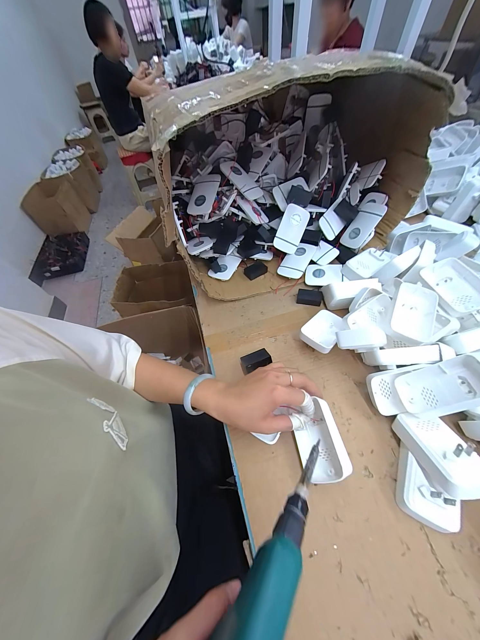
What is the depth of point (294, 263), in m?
0.475
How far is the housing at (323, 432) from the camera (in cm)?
28.5
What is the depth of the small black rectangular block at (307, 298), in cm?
44.5
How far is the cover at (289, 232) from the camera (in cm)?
46.9
